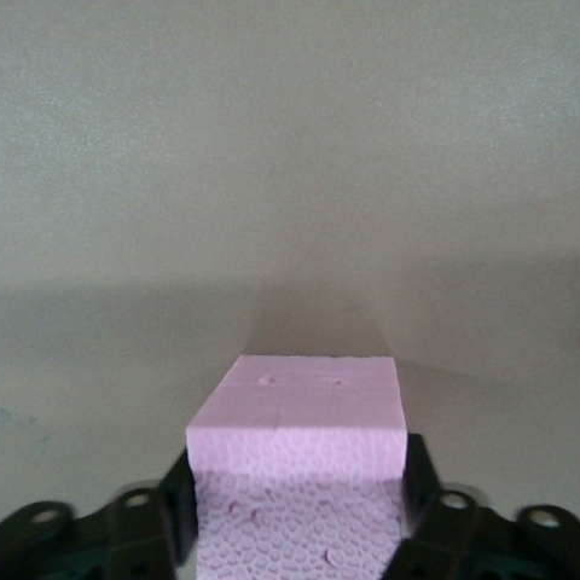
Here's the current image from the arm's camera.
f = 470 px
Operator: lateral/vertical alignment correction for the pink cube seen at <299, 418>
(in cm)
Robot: 0.0 cm left and 3.1 cm up, then it's aligned.
